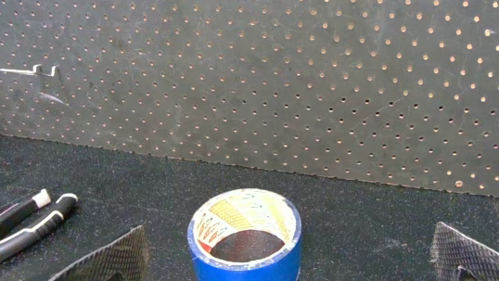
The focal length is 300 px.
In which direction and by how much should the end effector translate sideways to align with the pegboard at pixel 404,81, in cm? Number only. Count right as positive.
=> 11.5
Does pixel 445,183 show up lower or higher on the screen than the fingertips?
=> Higher.
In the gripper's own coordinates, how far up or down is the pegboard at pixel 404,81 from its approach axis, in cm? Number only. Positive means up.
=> -2.6
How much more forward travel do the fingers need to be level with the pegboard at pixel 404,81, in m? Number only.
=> 0.235
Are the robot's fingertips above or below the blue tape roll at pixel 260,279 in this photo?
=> Above.
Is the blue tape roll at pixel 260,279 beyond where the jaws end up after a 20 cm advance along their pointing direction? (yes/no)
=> No.
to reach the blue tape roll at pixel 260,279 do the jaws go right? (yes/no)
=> No.
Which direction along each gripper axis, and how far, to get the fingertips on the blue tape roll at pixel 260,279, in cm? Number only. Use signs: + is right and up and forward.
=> [-2.4, -12.6, 7.3]
